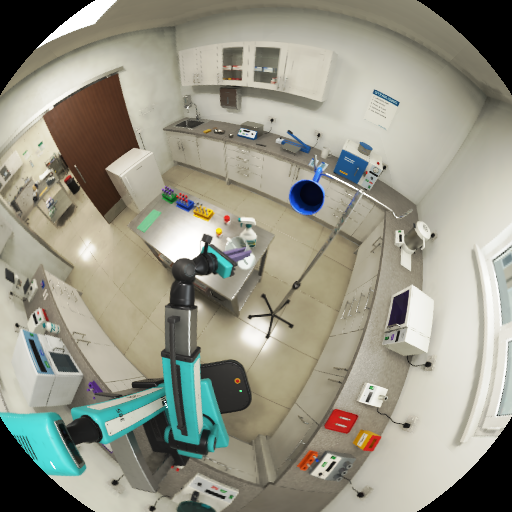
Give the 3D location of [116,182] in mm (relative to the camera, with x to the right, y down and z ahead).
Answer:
(-1920, -1012, 1850)

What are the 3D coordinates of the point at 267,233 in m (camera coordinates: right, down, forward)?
(0.081, -0.159, 1.279)

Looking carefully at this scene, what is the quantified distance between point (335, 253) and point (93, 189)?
3.505 meters

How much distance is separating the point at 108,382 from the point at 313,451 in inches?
56.59

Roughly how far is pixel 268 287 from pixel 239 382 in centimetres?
104.9

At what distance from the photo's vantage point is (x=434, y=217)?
1.237m

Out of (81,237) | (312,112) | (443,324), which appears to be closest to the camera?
(443,324)

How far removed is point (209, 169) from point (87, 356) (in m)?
2.895

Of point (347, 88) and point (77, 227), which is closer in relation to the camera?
point (347, 88)

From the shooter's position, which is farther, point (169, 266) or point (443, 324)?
point (169, 266)

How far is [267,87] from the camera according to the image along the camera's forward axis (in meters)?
1.372

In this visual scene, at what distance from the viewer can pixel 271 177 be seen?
7.226 ft

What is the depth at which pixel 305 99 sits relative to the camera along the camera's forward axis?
1521 mm

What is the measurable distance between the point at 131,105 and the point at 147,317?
287.4cm

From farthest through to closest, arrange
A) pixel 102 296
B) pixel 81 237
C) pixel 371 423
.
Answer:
pixel 81 237 → pixel 102 296 → pixel 371 423

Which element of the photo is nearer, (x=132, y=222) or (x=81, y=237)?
(x=132, y=222)

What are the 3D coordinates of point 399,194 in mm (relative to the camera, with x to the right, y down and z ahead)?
(1839, -788, 1735)

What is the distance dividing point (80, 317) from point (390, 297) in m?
2.862

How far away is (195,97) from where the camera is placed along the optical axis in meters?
2.052

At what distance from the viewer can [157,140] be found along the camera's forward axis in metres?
2.332

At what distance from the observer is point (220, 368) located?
4.338ft

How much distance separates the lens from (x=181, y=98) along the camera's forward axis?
6.989 feet

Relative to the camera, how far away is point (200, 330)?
1714 millimetres
